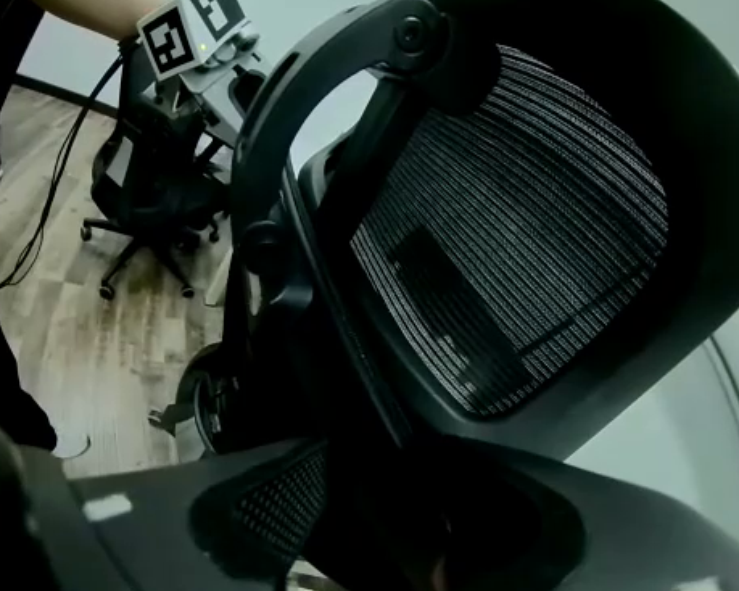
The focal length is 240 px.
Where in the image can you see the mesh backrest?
(517, 272)

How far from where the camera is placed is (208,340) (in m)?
1.035

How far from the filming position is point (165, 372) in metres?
0.805

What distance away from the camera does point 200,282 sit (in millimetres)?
1197

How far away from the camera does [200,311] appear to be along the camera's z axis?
43.19 inches

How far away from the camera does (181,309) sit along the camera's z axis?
40.47 inches

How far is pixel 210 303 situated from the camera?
1.151 meters
